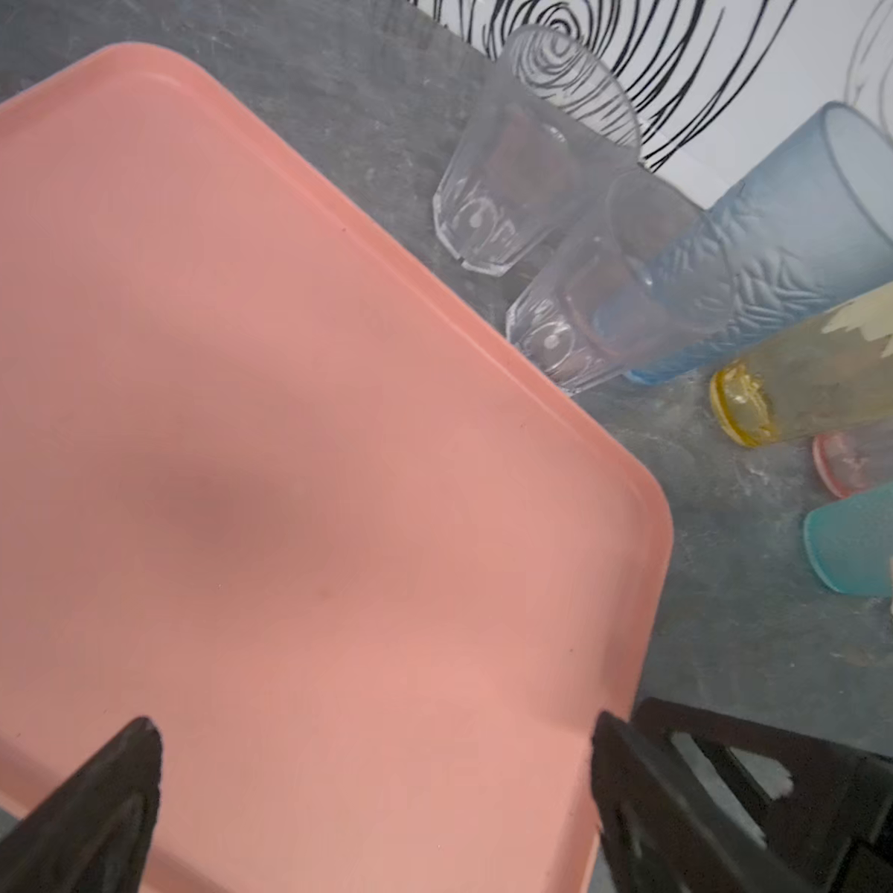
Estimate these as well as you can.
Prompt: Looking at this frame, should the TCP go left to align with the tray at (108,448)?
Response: yes

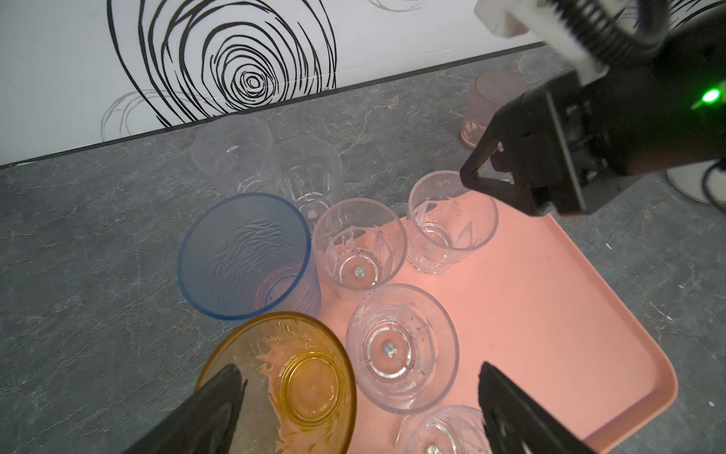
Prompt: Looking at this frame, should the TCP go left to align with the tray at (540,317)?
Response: no

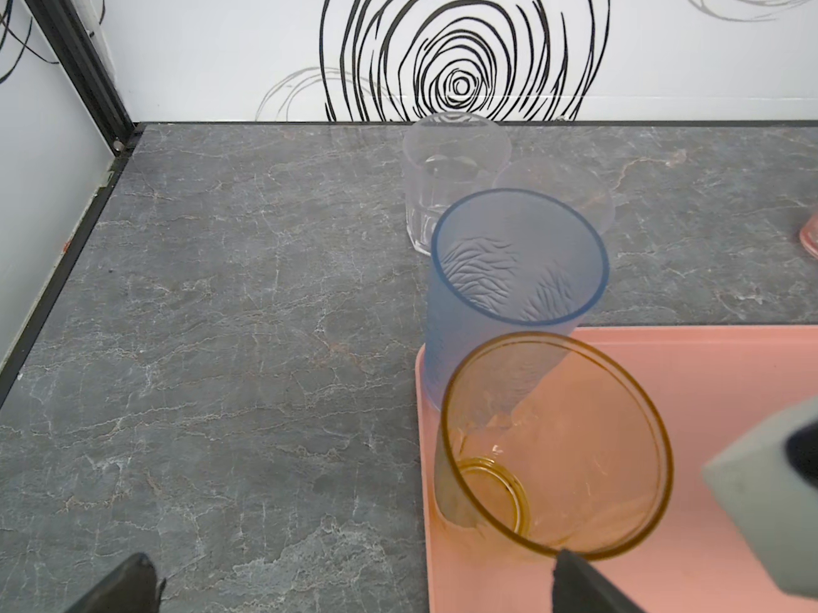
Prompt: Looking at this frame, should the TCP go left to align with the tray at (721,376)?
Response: no

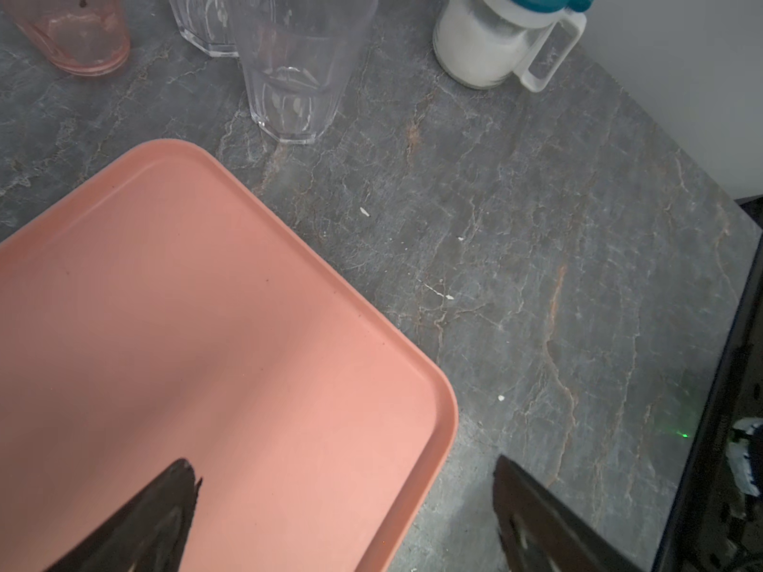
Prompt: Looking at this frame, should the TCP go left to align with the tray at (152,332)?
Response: yes

